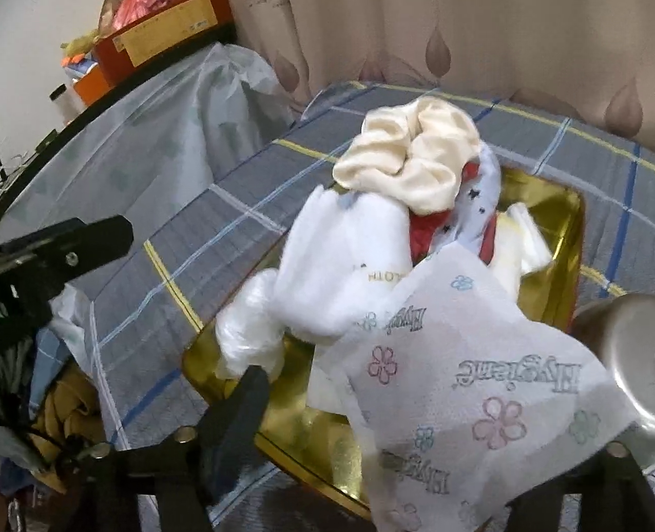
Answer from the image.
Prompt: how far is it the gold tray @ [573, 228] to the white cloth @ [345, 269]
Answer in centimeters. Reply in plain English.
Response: Somewhere around 16.8 cm.

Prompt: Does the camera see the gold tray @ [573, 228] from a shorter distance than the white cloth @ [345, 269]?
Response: nope

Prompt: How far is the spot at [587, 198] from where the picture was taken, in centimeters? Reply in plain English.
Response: I'd say 21.3 cm.

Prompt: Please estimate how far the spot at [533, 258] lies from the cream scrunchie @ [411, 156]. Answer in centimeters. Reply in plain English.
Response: 10.4 cm or so.

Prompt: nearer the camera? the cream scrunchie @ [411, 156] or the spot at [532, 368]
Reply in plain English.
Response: It looks like the spot at [532, 368] is nearer.

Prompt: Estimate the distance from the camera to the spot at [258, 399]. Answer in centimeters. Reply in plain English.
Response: The depth is 9.1 cm.

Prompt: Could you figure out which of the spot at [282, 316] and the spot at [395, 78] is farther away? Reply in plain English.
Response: It's the spot at [395, 78].

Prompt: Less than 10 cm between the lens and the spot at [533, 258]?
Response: nope

